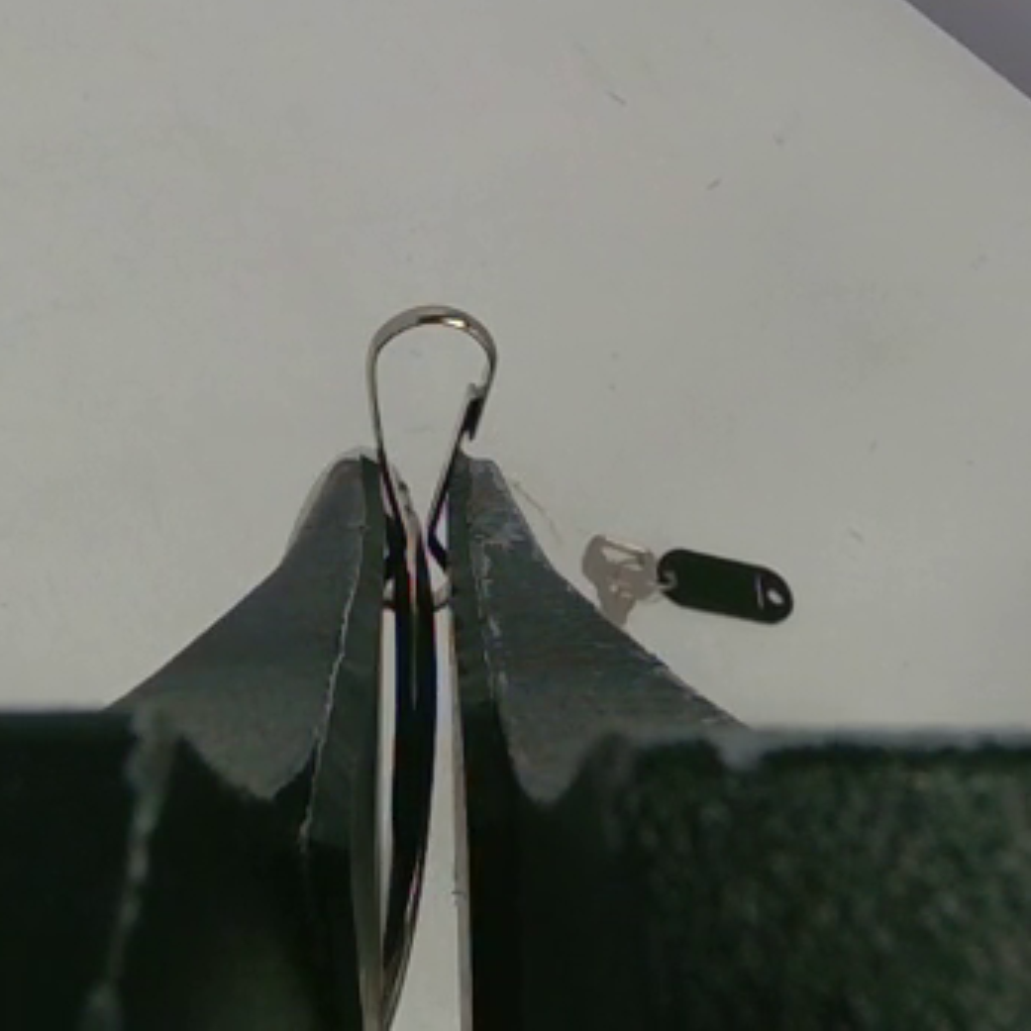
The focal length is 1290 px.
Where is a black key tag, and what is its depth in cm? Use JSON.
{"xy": [723, 586], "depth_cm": 42.4}
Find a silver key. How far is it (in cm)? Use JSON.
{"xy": [619, 568], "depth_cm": 42.1}
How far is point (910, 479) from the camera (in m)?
0.492
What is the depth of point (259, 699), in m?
0.079
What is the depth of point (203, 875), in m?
0.039
